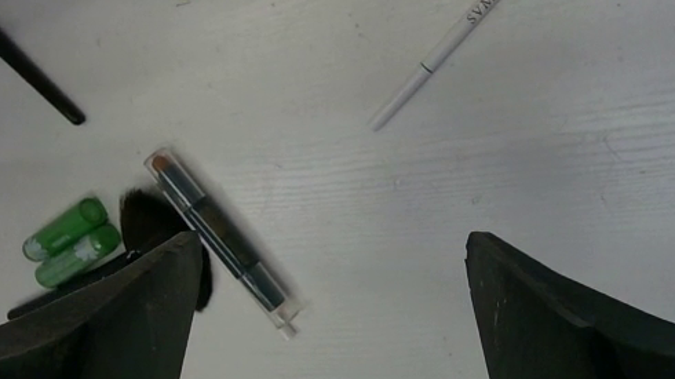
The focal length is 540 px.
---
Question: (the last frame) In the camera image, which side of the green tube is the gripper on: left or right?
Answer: right

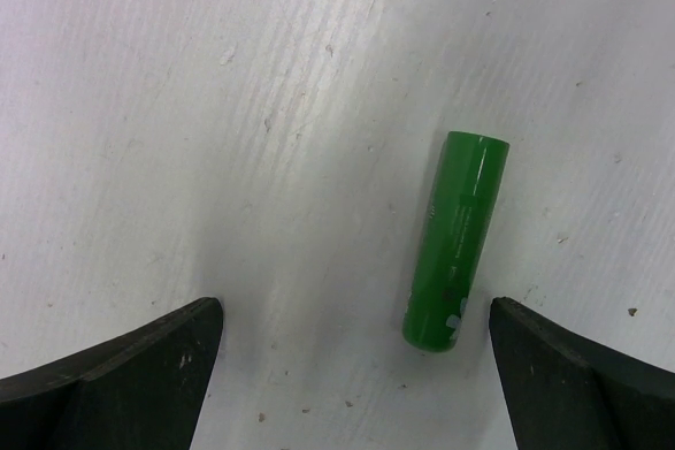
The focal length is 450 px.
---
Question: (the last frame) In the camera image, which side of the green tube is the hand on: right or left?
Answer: left

